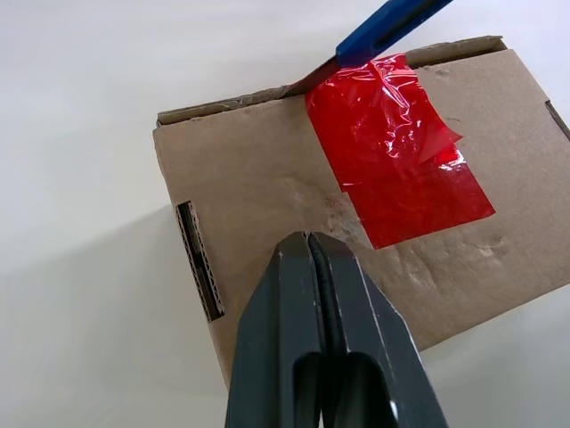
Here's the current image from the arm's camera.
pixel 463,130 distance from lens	12.4 cm
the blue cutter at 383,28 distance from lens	9.9 cm
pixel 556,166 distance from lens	12.2 cm
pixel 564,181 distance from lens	11.9 cm
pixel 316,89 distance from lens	12.0 cm
